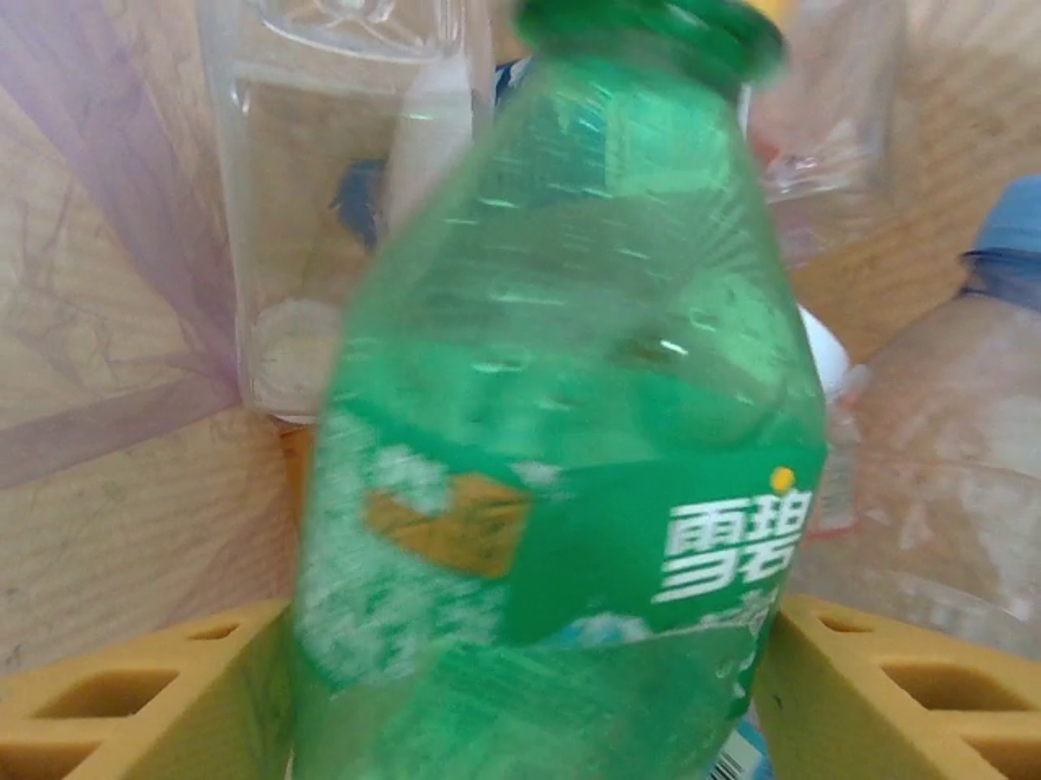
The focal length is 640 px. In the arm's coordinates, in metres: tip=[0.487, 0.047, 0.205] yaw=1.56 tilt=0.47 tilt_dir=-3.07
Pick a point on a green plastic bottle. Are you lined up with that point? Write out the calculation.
Green plastic bottle: pixel (553, 457)
Going straight down, the gripper lands at: (526, 628)
Gap right in the image ≈ 0.005 m
Gap up in the image ≈ 0.027 m
Image right, in the arm's axes = (cos(yaw), sin(yaw)) = (cos(1.56), sin(1.56)) = (0.011, 1.000)
Image up, in the arm's axes = (-sin(yaw), cos(yaw)) = (-1.000, 0.011)
Move = gap right * image right + gap up * image up = 0.005 * (0.011, 1.000) + 0.027 * (-1.000, 0.011) = (-0.027, 0.005) m
Target = tip + move = (0.487, 0.047) + (-0.027, 0.005) = (0.460, 0.052) m
Length of the move = sqrt((-0.027)^2 + 0.005^2) = 0.027 m
Lined up (within 0.02 m)? 0.027 >= 0.02, so no
